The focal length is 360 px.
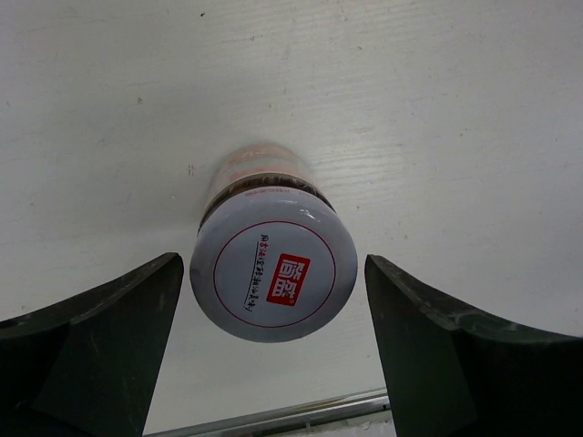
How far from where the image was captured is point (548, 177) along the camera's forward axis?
23.3cm

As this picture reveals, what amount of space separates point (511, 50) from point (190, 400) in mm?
316

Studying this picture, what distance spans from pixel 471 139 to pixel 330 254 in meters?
0.15

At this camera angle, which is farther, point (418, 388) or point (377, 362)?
point (377, 362)

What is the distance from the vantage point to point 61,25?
0.17 m

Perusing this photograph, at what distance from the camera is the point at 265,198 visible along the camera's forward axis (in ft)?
0.40

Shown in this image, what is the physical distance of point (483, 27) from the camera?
194mm

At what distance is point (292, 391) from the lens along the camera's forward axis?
0.28 metres

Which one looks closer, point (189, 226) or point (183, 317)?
point (189, 226)

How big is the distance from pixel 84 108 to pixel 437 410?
0.670 ft

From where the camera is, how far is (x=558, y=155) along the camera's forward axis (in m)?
0.23

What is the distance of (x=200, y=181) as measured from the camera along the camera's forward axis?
0.686ft

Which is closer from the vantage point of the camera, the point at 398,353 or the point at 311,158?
the point at 398,353

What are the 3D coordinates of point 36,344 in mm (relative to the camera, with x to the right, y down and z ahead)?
(-46, 23, 65)

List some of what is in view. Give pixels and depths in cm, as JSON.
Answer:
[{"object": "metal rail", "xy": [273, 419], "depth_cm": 29.3}, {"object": "red label", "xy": [289, 279], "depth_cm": 13.0}]

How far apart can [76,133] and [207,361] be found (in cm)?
17.4

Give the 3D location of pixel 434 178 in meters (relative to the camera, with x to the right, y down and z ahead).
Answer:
(0.095, -0.027, 0.224)

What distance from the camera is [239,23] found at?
180 mm
